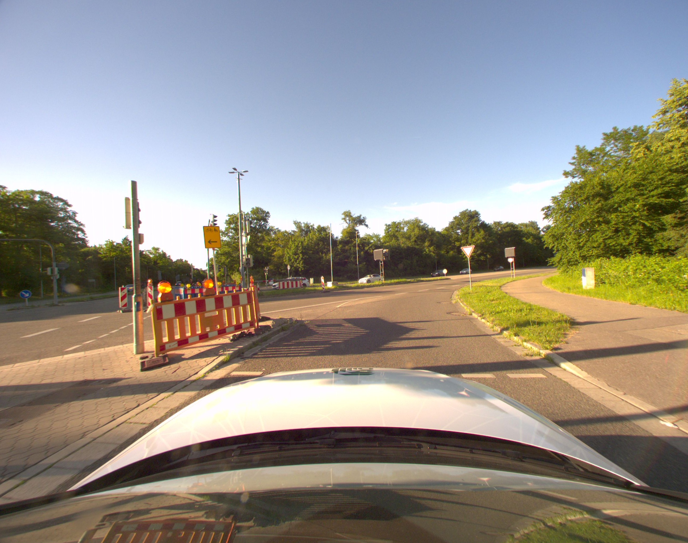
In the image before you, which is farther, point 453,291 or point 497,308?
point 453,291

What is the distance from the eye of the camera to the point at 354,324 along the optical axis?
744cm

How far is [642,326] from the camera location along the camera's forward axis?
18.5ft

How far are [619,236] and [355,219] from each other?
62724mm

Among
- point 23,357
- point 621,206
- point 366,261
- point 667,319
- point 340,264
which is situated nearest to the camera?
point 23,357

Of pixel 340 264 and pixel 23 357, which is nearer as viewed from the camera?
pixel 23 357

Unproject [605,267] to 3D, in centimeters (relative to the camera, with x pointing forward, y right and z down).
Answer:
(1420, 1415, -15)

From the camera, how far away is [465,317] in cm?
818

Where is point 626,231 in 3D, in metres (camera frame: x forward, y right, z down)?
(16.48, 17.77, -2.44)

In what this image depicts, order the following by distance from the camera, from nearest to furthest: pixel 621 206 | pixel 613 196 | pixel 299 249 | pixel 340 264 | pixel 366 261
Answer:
pixel 621 206
pixel 613 196
pixel 299 249
pixel 366 261
pixel 340 264

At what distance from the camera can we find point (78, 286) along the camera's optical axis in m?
70.7

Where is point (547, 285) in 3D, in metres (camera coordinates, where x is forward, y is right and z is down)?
(16.21, 12.49, 0.99)

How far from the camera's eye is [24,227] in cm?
4408

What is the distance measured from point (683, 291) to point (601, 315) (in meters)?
3.70

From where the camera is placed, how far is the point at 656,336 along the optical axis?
488cm

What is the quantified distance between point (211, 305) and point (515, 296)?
41.7ft

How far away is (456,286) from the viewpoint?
883 inches

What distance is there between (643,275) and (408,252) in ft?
202

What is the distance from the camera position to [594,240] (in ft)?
56.9

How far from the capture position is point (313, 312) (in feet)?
32.7

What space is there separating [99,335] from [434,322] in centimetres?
965

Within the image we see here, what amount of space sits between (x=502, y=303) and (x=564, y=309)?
2049 millimetres

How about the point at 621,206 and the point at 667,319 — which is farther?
the point at 621,206
